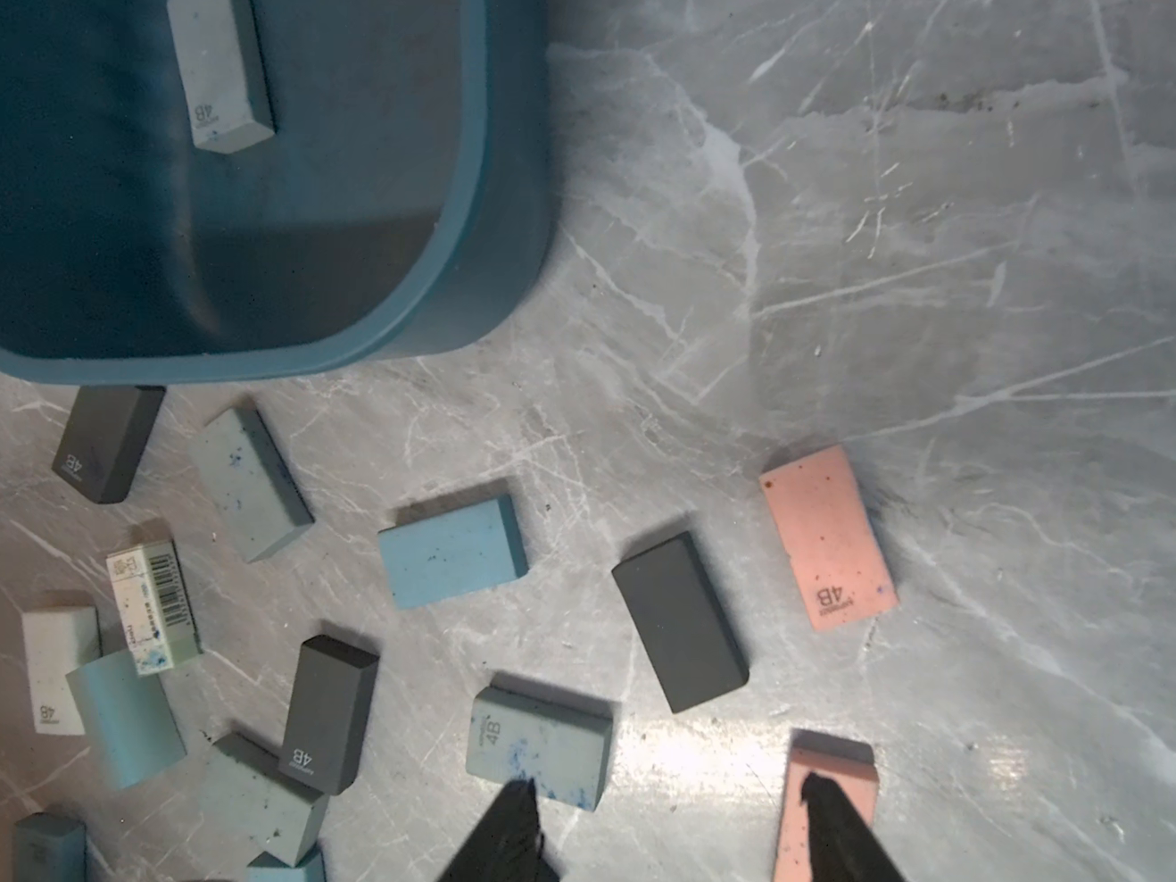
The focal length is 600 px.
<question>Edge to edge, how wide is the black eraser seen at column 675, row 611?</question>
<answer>0.025 m, roughly.</answer>
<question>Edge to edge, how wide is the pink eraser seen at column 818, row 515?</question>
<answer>Just about 0.023 m.</answer>
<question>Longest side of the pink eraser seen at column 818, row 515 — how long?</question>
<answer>Looks like 0.044 m.</answer>
